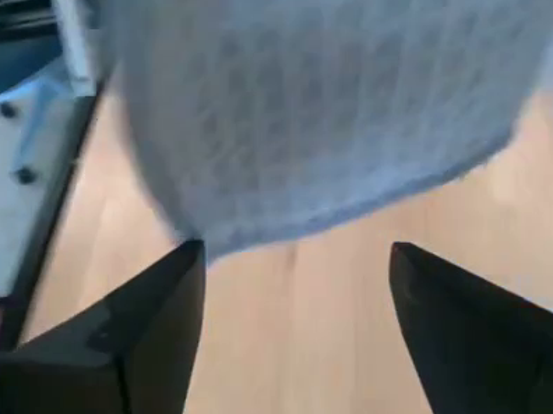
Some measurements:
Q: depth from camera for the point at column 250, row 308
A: Estimated at 346 millimeters.
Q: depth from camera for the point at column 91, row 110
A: Estimated at 491 millimeters.
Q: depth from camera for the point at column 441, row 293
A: Estimated at 85 millimeters.
